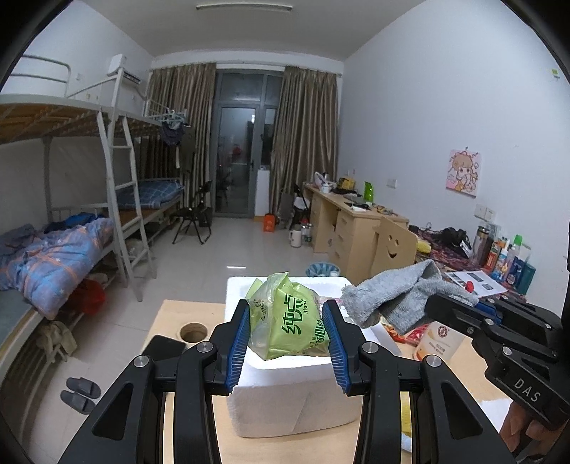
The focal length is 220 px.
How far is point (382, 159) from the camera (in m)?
2.074
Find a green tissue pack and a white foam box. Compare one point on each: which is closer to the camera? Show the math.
Green tissue pack: pixel (285, 321), depth ~ 9.2 cm
White foam box: pixel (285, 395), depth ~ 16.0 cm
Depths: 9.2 < 16.0
Answer: green tissue pack
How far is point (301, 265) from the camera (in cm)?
233.8
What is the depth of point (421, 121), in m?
1.382
